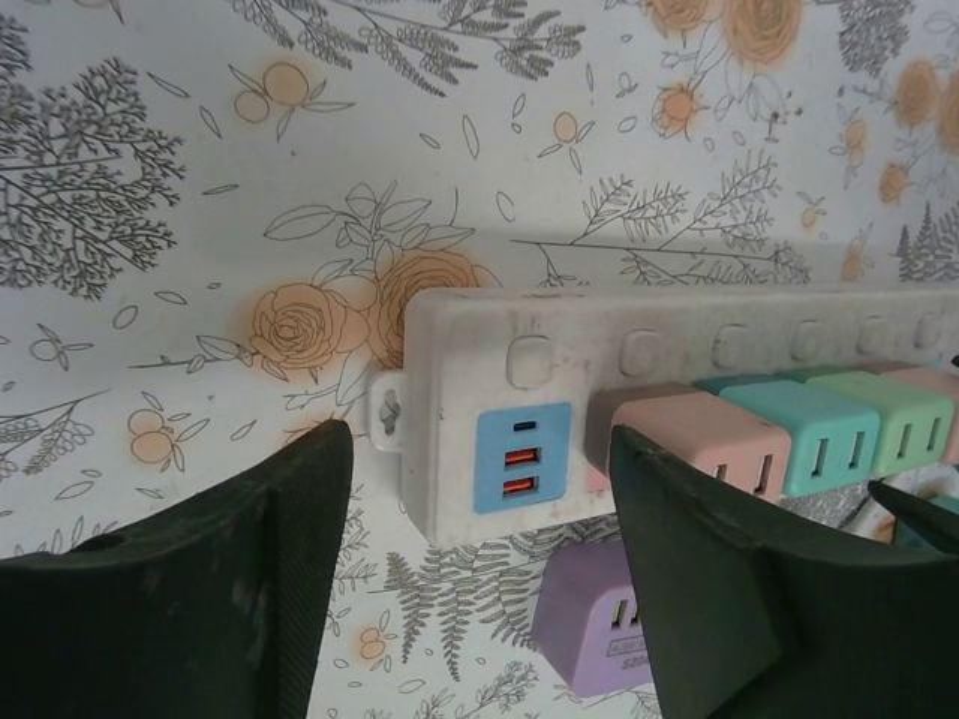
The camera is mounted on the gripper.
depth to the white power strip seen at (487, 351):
169 millimeters
